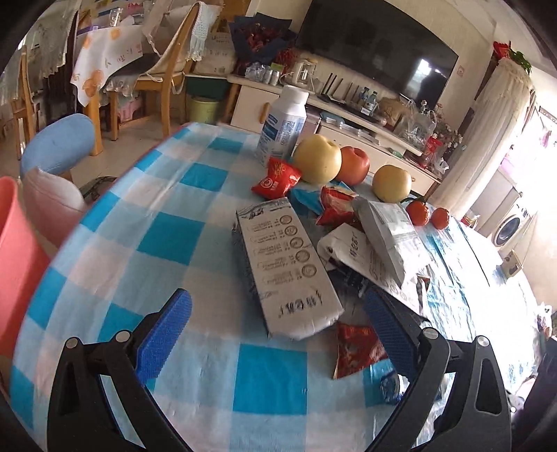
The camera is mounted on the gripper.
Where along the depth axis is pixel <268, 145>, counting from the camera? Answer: 31.4 centimeters
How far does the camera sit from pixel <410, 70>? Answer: 105.2 centimeters
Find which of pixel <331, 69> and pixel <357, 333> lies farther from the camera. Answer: Pixel <331, 69>
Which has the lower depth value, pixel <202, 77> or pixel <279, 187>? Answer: Pixel <279, 187>
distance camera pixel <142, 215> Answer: 19.4 centimeters
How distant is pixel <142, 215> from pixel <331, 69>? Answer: 159.7 centimeters
